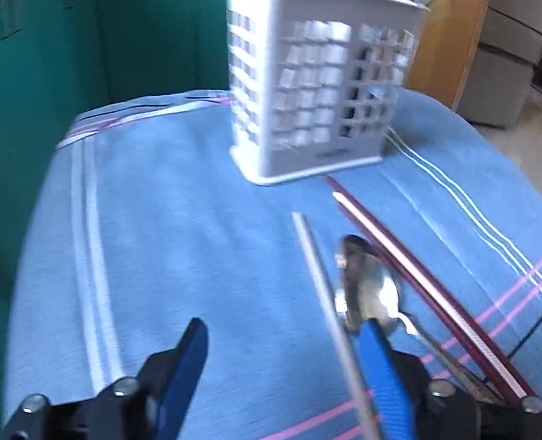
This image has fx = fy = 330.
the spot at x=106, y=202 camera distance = 9.7 in.
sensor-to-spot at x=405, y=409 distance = 2.6 in.
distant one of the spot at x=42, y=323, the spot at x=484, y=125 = The spot at x=484, y=125.
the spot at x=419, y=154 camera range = 12.7 in.
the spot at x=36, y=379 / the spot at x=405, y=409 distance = 7.5 in.
